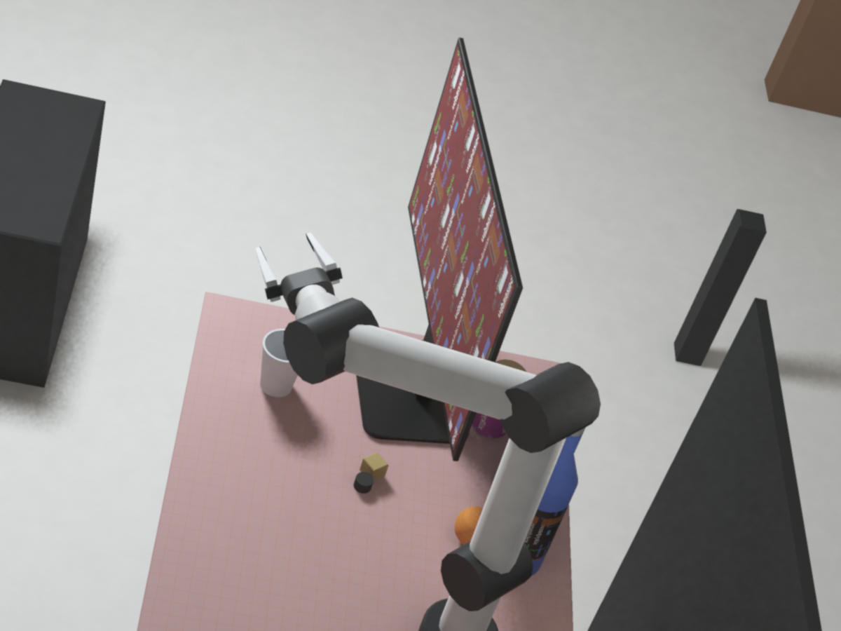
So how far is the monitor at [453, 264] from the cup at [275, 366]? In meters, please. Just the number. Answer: 0.32
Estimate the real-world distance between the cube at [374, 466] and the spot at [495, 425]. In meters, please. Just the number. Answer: 0.22
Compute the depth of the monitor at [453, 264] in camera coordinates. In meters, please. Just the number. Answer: 2.48
